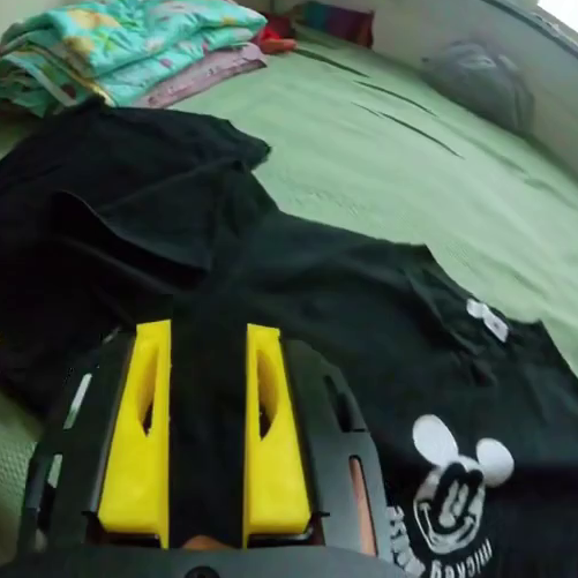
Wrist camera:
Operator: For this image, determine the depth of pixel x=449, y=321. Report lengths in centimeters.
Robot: approx. 37.2 cm
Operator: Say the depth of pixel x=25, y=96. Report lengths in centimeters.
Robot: approx. 44.5 cm
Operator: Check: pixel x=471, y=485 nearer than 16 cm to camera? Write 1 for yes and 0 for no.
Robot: 0
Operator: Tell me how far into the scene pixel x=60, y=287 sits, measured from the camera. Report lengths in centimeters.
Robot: approx. 25.8 cm
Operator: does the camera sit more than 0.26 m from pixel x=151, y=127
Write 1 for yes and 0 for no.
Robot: 1
